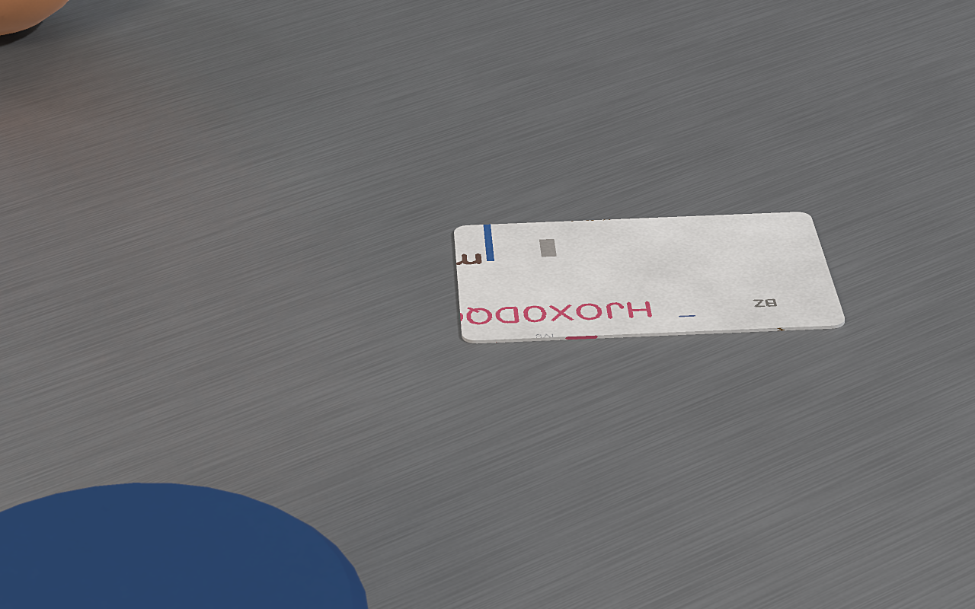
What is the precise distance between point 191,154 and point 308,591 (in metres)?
0.343

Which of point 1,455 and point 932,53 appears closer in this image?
point 1,455

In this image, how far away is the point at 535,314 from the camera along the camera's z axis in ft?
1.912

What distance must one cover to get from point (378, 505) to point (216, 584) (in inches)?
7.52

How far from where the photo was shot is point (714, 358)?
566 millimetres

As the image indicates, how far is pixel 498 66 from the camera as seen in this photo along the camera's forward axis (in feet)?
2.297

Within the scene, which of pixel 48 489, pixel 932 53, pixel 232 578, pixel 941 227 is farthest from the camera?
pixel 932 53

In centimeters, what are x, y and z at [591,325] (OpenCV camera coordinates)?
(2.3, 0.5, 57.8)

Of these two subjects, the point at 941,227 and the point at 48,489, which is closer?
the point at 48,489

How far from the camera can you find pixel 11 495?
0.526m

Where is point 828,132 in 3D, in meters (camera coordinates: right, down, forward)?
(0.087, -0.044, 0.661)

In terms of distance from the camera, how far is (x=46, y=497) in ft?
1.140

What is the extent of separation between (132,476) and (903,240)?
0.196m

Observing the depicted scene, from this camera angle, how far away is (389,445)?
0.539 metres

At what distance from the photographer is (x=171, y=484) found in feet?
1.147

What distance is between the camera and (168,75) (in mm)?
699

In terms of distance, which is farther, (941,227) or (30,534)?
(941,227)

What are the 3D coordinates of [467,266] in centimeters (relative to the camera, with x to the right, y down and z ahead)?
(-0.5, -0.9, 60.3)

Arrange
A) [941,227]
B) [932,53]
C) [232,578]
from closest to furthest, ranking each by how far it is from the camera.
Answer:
1. [232,578]
2. [941,227]
3. [932,53]

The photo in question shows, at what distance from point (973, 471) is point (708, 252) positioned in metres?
0.104

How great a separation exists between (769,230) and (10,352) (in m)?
0.180

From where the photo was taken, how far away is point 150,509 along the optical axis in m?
0.345

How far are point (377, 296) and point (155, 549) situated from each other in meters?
0.259
